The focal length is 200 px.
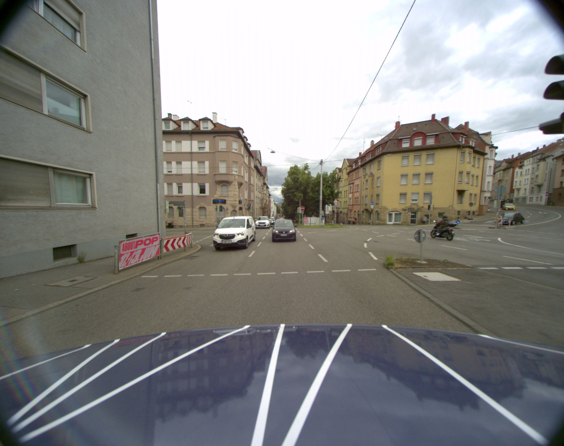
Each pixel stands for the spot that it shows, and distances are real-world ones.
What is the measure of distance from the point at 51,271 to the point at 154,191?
567cm

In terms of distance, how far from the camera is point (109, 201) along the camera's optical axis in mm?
7883

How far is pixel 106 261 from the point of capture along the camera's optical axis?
7.72 meters

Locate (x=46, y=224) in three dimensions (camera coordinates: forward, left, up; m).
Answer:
(5.80, 6.93, 0.03)

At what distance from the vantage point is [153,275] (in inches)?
257

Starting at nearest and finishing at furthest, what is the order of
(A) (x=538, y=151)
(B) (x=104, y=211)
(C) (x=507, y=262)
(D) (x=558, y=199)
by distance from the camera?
(C) (x=507, y=262) → (B) (x=104, y=211) → (D) (x=558, y=199) → (A) (x=538, y=151)

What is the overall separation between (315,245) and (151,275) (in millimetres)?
7392

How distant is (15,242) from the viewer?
5.13 meters

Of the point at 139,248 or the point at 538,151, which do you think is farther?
the point at 538,151

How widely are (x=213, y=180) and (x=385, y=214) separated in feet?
99.0

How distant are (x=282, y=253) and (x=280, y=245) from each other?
2263mm

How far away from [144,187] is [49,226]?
4394mm

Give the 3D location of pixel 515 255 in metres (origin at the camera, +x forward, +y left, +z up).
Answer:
(7.77, -9.12, -1.18)

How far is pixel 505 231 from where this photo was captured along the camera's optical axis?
60.8 feet

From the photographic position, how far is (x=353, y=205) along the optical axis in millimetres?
51284

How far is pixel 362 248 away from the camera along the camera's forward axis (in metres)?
9.31

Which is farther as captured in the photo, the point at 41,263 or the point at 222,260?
the point at 222,260

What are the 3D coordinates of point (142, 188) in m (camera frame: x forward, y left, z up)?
(9.70, 6.90, 1.79)

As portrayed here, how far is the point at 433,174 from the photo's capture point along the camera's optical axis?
3263cm

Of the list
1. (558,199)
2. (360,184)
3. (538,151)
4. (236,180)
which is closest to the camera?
(236,180)

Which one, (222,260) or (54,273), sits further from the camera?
(222,260)

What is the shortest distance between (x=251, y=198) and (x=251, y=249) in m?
29.8

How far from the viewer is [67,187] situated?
668 cm
